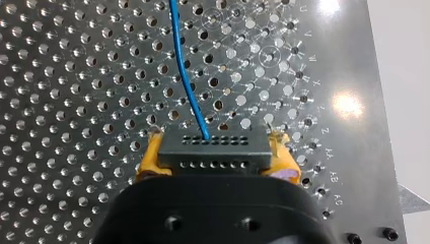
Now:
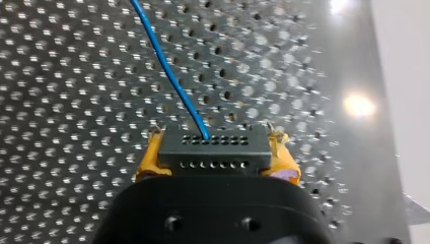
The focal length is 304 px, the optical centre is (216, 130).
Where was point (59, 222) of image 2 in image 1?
[53, 217]
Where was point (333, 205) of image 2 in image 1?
[324, 195]
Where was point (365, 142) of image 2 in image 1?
[356, 132]
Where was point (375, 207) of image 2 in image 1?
[367, 197]
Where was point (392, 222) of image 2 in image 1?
[385, 211]
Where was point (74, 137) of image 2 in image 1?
[66, 132]
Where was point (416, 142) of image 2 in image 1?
[407, 131]
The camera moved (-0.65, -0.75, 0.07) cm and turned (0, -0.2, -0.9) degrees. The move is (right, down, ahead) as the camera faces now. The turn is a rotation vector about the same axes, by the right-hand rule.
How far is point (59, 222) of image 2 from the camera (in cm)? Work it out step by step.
In image 1: (53, 217)
Lens distortion: small
Without the rotation = (53, 217) rotated by (0, 0.2, 0.9) degrees = (53, 214)
Parallax in y = 214 - 222 = -8 px, too small to triangulate
Estimated depth ~ 31.1 cm
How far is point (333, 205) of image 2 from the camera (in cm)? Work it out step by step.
In image 1: (324, 195)
Lens distortion: small
Without the rotation = (324, 195) rotated by (0, 0.2, 0.9) degrees = (324, 197)
Parallax in x = 324 - 333 = -9 px, too small to triangulate
Estimated depth ~ 28.6 cm
